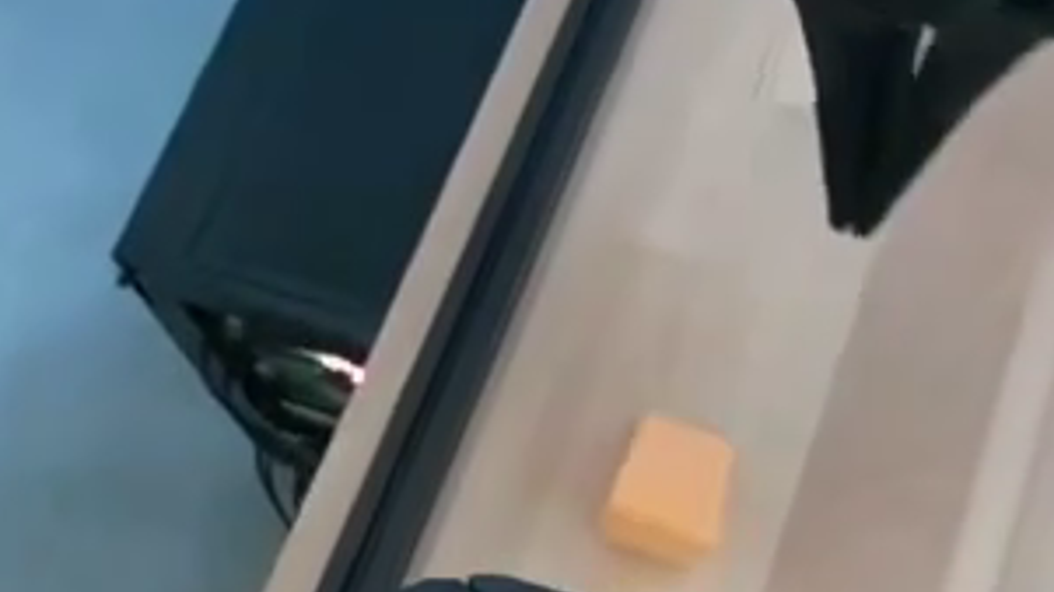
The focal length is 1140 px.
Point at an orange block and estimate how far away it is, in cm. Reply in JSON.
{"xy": [670, 492], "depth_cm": 33.4}
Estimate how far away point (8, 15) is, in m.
1.445
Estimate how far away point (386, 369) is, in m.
0.356
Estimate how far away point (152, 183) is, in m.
0.805
